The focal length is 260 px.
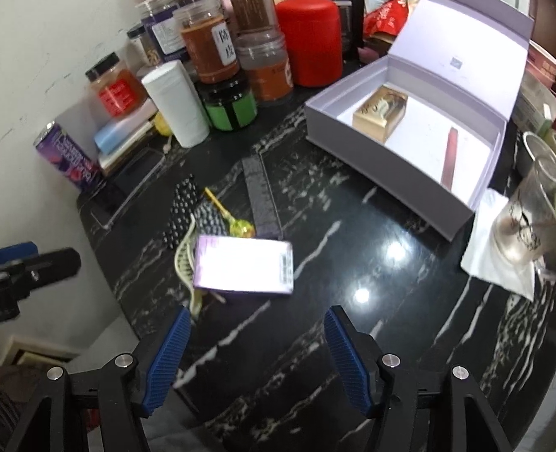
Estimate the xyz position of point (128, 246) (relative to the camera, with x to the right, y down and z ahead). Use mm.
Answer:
(-194, 24, 290)

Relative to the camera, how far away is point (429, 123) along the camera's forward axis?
0.313 metres

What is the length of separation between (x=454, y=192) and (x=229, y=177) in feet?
0.929

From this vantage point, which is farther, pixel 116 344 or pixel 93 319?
pixel 93 319

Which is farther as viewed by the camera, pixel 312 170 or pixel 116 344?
pixel 116 344

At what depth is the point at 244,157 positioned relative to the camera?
1.075 ft

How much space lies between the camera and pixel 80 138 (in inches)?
13.07

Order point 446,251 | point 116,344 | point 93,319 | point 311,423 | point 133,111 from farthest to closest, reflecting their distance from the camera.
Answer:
point 93,319 > point 116,344 > point 133,111 > point 446,251 > point 311,423

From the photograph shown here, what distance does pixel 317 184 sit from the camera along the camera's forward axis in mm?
290

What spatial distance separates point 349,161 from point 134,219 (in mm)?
290

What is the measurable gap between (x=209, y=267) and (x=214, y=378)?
107 millimetres

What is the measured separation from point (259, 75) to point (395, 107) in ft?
0.629

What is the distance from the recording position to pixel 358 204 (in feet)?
0.885

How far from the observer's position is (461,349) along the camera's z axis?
0.178m

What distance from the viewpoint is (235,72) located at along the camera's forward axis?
0.300m

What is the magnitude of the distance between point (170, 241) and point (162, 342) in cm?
19.1

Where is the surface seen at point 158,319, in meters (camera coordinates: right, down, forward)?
(-0.127, 0.099, 0.238)

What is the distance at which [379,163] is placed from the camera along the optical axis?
25.3 centimetres

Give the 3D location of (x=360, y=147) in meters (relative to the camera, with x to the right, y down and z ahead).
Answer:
(0.090, -0.086, 0.259)

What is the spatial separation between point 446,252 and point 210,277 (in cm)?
24.0

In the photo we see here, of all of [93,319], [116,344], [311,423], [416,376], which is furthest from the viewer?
[93,319]

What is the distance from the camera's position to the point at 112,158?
1.145 ft

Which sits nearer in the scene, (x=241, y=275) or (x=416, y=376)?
(x=416, y=376)
